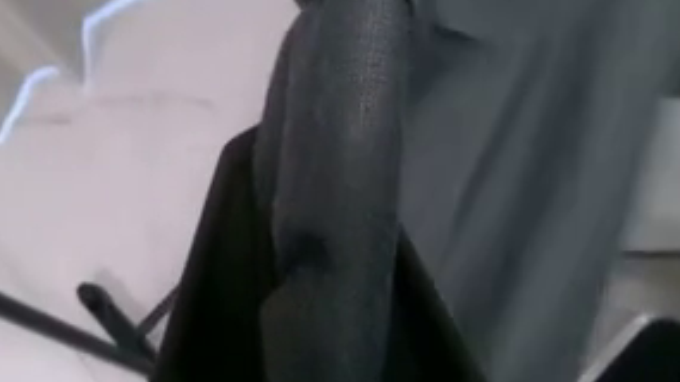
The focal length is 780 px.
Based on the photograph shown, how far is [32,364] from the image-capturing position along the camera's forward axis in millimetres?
1185

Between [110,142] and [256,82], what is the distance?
0.909 ft

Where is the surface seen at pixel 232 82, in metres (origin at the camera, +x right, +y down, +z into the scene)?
(-0.187, -0.187, 1.330)

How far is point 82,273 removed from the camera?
1.235m

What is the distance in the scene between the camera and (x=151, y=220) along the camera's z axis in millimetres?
1249

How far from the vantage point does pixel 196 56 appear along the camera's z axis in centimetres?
136.4

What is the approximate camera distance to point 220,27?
1.377 m

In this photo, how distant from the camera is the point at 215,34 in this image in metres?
1.373

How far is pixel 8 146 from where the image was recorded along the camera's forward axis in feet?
4.456

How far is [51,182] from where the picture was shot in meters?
1.315

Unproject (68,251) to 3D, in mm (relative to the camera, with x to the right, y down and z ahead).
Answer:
(-457, 104, 1257)

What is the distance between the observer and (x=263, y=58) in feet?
4.386

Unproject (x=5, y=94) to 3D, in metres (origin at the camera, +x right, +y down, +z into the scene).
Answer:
(-0.611, -0.177, 1.349)
